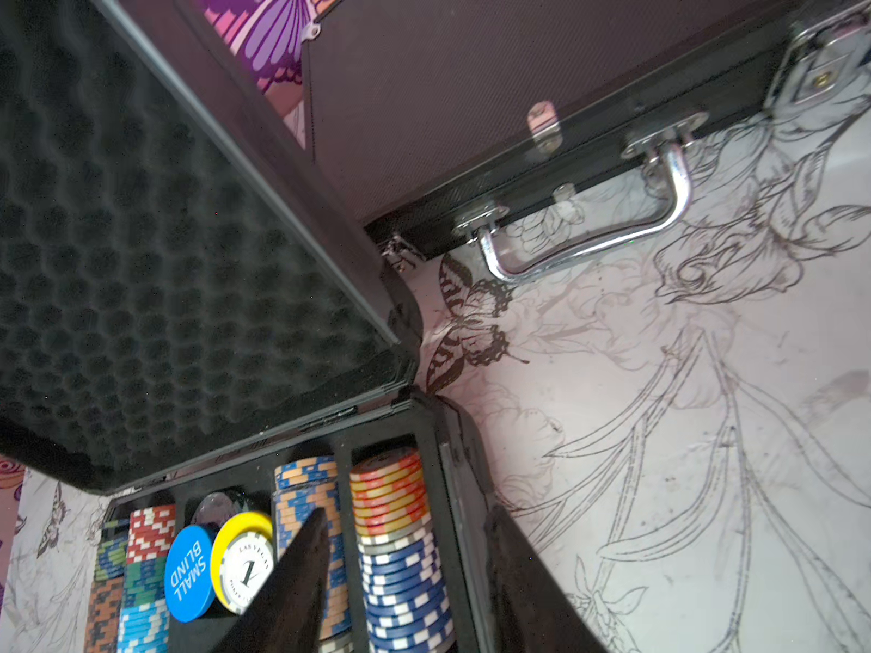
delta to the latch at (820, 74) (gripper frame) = right: 6.6 inches / up: 4.1 inches / forward: 4.5 inches
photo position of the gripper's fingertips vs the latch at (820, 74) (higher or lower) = lower
